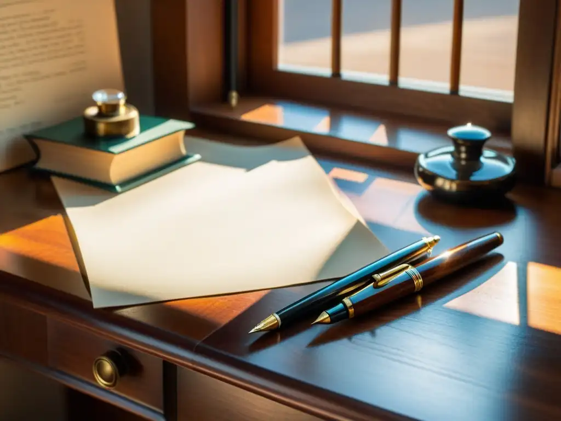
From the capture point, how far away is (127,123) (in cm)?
103

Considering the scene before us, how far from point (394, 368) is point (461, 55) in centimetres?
71

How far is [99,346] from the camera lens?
2.42 ft

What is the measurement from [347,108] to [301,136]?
0.54 ft

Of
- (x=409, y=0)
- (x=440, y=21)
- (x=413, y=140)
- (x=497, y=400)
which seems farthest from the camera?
(x=409, y=0)

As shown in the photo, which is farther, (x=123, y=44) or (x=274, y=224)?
(x=123, y=44)

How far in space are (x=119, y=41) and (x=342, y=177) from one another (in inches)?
20.4

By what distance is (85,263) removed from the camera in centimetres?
78

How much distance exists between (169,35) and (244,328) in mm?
721

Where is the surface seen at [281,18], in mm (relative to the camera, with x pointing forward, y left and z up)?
(1366, -3, 359)

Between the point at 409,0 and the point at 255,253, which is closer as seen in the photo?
the point at 255,253

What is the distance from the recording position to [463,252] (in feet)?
2.51

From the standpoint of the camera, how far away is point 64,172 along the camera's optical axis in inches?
40.2

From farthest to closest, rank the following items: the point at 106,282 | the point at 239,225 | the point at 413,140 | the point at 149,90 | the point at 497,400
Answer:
the point at 149,90 → the point at 413,140 → the point at 239,225 → the point at 106,282 → the point at 497,400

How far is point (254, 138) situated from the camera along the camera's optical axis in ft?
3.97

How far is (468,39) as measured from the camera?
226cm

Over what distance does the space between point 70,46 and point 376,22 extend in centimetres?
100

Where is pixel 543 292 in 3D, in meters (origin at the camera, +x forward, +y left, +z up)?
(0.72, -0.26, -0.08)

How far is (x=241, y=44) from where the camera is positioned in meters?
1.37

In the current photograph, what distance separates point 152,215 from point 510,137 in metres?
0.56

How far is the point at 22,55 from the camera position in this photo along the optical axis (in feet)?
3.40

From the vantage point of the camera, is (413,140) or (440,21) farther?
(440,21)

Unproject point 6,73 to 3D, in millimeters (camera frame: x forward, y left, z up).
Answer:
(1019, 382, 192)
